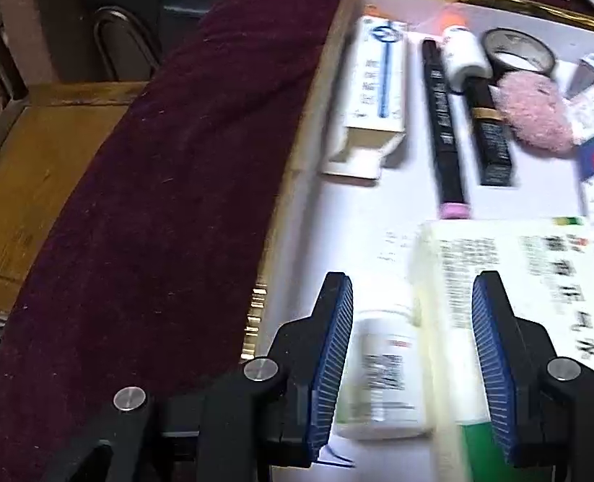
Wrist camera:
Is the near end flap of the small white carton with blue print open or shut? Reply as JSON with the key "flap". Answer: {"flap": "open"}
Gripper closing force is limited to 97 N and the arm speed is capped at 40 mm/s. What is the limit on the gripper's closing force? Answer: The gripper's closing force is limited to 97 N.
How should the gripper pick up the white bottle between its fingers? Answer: Grip its sides gently, keeping it upright
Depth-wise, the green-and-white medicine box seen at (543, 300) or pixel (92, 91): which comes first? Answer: the green-and-white medicine box seen at (543, 300)
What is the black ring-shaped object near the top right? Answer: A roll of black tape
